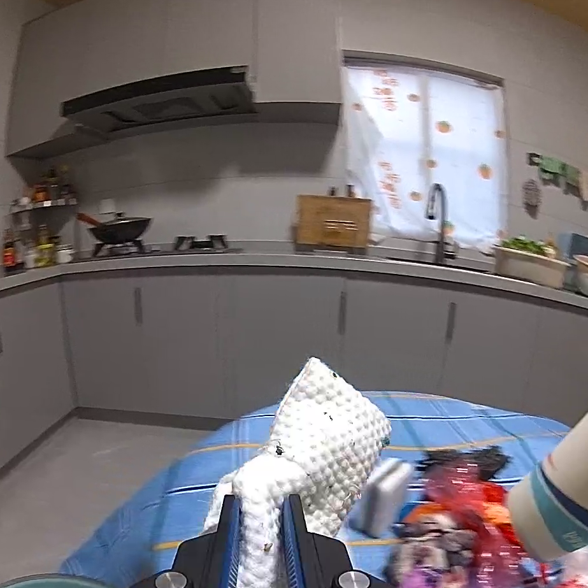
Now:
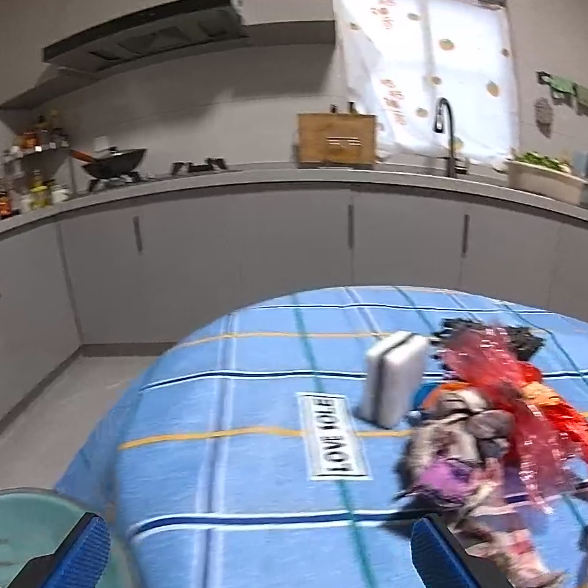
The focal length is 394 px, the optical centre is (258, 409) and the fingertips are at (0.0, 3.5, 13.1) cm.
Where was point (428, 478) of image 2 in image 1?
[406, 585]
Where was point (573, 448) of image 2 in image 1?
[523, 555]
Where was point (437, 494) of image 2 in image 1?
out of view
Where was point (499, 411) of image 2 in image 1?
[465, 530]
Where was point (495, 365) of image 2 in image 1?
[463, 496]
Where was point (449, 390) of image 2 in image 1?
[426, 513]
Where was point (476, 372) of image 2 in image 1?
[448, 501]
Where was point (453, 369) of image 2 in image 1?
[431, 496]
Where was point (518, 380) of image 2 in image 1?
[481, 506]
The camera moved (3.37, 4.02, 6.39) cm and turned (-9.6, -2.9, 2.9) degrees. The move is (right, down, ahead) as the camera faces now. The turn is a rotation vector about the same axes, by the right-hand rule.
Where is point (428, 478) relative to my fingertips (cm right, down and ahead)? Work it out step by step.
In image 1: (406, 585)
Lens distortion: too large to triangulate
Estimated depth ≈ 18.6 cm
Right of the camera ≈ 8.7 cm
Down from the camera ≈ 3.5 cm
Offset = (right, down, depth) − fingertips = (8.7, 3.5, 18.6) − (0.0, 3.5, 13.1) = (8.7, 0.0, 5.5) cm
Between the fingers? no
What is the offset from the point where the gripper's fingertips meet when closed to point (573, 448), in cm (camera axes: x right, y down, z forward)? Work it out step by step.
In image 1: (523, 555)
Lens distortion: large, but it mostly cancels out here
With the camera's turn undone = (523, 555) rotated by (9.6, 2.9, -2.9) degrees = (546, 474)
Parallax in x = 546 − 573 = -27 px
Pixels from centre = 546 − 258 = 288 px
Depth = (focal length × move right − pixels from centre × move ahead) ÷ parallax = (394 × 3.37 − 288 × 6.39) ÷ (-27) = (1327.78 − 1840.32) ÷ (-27) = -512.54 ÷ (-27) = 19.0 cm
Right of the camera ≈ 20.0 cm
Down from the camera ≈ 2.5 cm
Offset = (right, down, depth) − fingertips = (20.0, 2.5, 19.0) − (0.0, 3.5, 13.1) = (20.0, -1.0, 5.9) cm
Between the fingers? no
